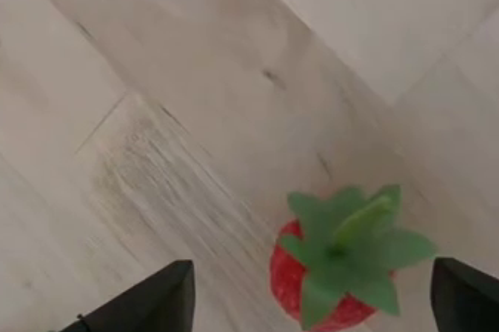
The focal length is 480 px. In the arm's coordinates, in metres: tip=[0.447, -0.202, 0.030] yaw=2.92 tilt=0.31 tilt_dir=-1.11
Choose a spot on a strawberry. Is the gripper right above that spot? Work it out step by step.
Strawberry: at (327, 280)
Spot straight below the gripper: (314, 271)
Error right in the image ≈ 0.003 m
Error up in the image ≈ -0.002 m
Image right, in the arm's axes = (cos(yaw), sin(yaw)) = (cos(2.92), sin(2.92)) = (-0.976, 0.220)
Image up, in the arm's axes = (-sin(yaw), cos(yaw)) = (-0.220, -0.976)
Move = error right * image right + error up * image up = 0.003 * (-0.976, 0.220) + (-0.002) * (-0.220, -0.976) = (-0.002, 0.003) m
Target = tip + move = (0.447, -0.202) + (-0.002, 0.003) = (0.445, -0.199) m
Distance to move = sqrt((-0.002)^2 + 0.003^2) = 0.004 m
Lined up (within 0.02 m)? 0.004 < 0.02, so yes
